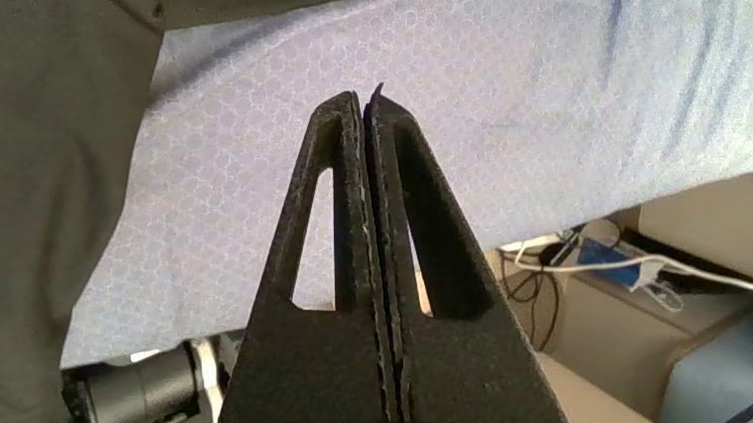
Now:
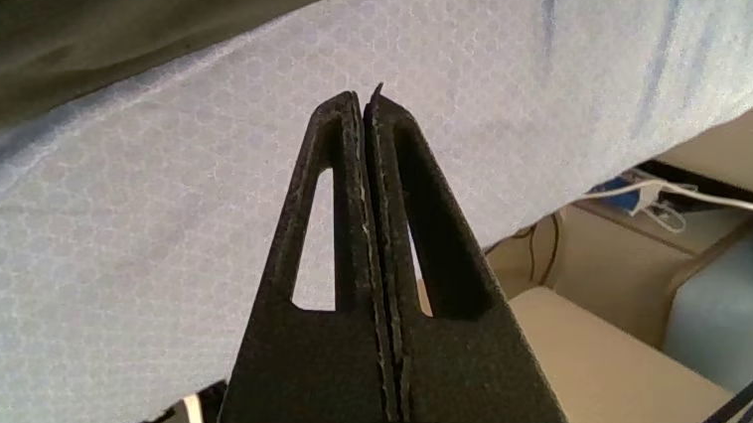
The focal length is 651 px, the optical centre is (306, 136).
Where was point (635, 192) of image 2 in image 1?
[635, 266]
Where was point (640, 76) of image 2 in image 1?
[675, 101]
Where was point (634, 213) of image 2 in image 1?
[633, 290]
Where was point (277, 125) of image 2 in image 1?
[415, 68]
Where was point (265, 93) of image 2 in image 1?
[412, 40]
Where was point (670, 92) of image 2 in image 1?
[697, 123]
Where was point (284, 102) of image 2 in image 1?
[423, 51]
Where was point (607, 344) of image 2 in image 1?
[605, 412]
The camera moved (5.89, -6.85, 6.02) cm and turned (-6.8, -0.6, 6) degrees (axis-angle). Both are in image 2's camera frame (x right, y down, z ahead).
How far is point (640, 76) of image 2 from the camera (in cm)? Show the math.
In image 1: (675, 101)
Lens distortion: small
With the camera's turn undone = (675, 101) rotated by (6.8, 0.6, -6) degrees = (681, -18)
Shift in y = -18 - 76 = -94 px
Pixels from centre = -18 - 136 = -154 px
Depth = (focal length · move down - pixels from centre · move ahead) / shift = (651 · (-6.85) - (-154) · 6.02) / (-94) = (-4459.35 - (-927.08)) / (-94) = -3532.27 / (-94) = 37.6 cm
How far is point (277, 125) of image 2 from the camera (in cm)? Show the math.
In image 1: (415, 68)
Lens distortion: small
With the camera's turn undone = (415, 68) rotated by (6.8, 0.6, -6) degrees = (412, -23)
Shift in y = -23 - 125 = -148 px
Pixels from centre = -23 - 136 = -159 px
Depth = (focal length · move down - pixels from centre · move ahead) / shift = (651 · (-6.85) - (-159) · 6.02) / (-148) = (-4459.35 - (-957.18)) / (-148) = -3502.17 / (-148) = 23.7 cm
